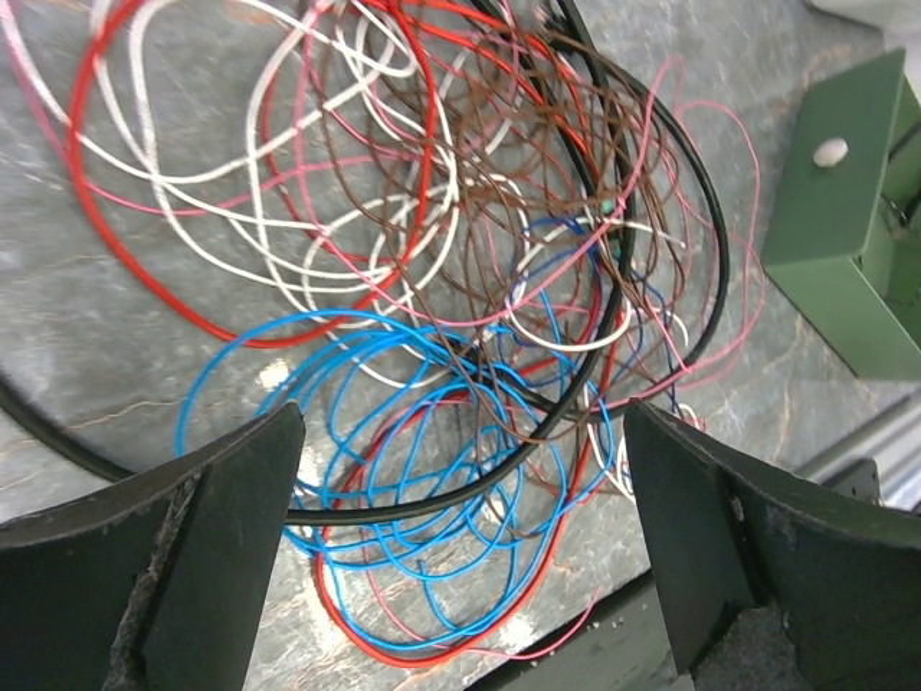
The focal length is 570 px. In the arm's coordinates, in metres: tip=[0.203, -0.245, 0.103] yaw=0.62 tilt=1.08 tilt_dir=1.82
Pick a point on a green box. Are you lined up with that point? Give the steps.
Green box: at (839, 255)
Spot straight below the gripper: (338, 412)
Offset right in the picture ≈ 0.316 m
Offset up in the picture ≈ 0.096 m
Picture right, in the arm's axes = (cos(yaw), sin(yaw)) = (cos(0.62), sin(0.62)) = (0.814, 0.581)
Picture up, in the arm's axes = (-sin(yaw), cos(yaw)) = (-0.581, 0.814)
Move = offset right × picture right + offset up × picture up = 0.316 × (0.814, 0.581) + 0.096 × (-0.581, 0.814) = (0.201, 0.262) m
New position = tip + move = (0.203, -0.245) + (0.201, 0.262) = (0.404, 0.017) m
Distance to move = √(0.201² + 0.262²) = 0.330 m
Lined up (within 0.02 m)? 0.330 ≥ 0.02, so no
